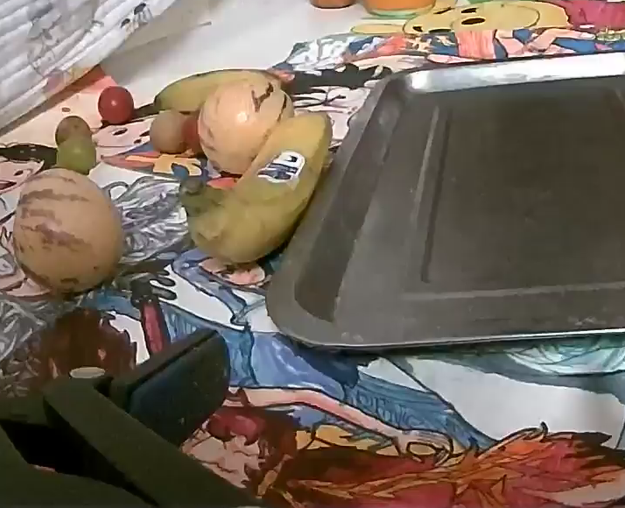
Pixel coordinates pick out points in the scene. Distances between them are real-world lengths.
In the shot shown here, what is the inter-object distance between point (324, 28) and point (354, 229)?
1.435 feet

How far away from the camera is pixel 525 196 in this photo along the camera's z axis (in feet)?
0.961

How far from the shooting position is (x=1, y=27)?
1.404 feet

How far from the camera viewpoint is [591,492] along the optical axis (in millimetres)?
155

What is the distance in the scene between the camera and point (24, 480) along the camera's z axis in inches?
2.57

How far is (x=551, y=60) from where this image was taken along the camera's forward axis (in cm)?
41.8

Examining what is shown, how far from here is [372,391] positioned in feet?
0.677

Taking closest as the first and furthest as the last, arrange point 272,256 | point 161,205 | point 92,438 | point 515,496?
point 92,438
point 515,496
point 272,256
point 161,205

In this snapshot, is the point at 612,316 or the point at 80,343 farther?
the point at 80,343

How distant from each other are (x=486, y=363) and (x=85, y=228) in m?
0.165

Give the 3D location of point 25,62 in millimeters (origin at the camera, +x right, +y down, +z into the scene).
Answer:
(-227, -137, 457)

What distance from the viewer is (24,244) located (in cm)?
25.5

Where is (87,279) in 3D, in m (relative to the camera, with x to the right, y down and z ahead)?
(-0.096, 0.013, 0.266)

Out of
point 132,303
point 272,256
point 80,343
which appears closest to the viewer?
point 80,343

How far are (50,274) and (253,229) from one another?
0.291 ft

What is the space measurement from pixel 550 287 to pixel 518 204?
6.7 centimetres

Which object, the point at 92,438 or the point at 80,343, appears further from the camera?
the point at 80,343

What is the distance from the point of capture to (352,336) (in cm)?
21.4

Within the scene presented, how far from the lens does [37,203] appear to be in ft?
0.840

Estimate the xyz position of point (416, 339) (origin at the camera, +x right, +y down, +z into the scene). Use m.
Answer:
(0.033, 0.028, 0.211)

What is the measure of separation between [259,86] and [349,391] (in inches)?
7.71

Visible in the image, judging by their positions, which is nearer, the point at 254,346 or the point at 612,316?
the point at 612,316

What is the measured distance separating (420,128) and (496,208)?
4.52 inches
